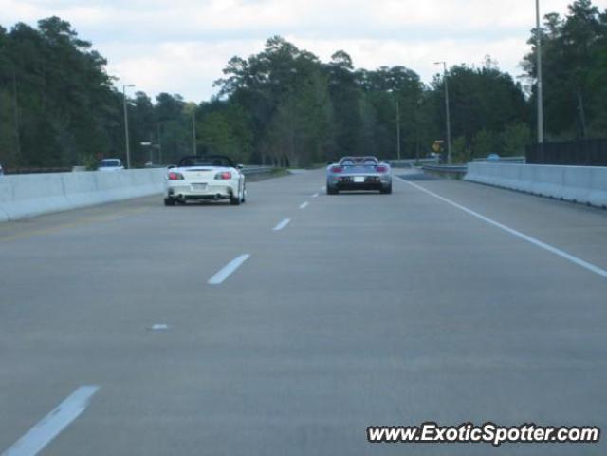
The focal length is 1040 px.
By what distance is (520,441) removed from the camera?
17.1 feet

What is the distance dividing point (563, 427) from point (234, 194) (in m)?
21.1

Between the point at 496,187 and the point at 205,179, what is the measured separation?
16553 millimetres

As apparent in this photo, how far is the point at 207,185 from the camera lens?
2592 cm

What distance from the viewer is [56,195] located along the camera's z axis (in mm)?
26203

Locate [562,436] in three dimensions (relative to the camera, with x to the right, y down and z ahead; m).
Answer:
(1.31, 1.05, 5.27)

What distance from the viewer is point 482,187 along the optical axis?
39.6 meters

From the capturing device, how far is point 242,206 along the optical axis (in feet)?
86.1

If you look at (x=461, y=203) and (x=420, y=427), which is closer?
(x=420, y=427)

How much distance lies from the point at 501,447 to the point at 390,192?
28.1m

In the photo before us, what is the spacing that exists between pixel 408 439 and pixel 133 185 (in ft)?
101

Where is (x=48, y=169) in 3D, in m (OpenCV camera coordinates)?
(-19.40, -4.44, 79.38)

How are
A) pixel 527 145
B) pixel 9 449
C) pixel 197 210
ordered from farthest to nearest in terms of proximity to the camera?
pixel 527 145 > pixel 197 210 > pixel 9 449

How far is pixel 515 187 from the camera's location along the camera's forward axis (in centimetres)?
3591

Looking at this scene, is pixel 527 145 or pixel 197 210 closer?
pixel 197 210

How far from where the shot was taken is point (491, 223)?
19328 millimetres

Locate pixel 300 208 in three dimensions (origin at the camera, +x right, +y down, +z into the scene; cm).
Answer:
(-8, -47, 2495)

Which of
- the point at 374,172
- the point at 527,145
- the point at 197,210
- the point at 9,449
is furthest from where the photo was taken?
the point at 527,145

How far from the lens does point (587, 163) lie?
34.0 meters

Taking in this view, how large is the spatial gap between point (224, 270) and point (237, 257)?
131cm

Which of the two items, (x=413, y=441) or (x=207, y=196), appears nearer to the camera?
(x=413, y=441)

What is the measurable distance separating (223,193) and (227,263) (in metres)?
13.1

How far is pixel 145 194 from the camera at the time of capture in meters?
36.5
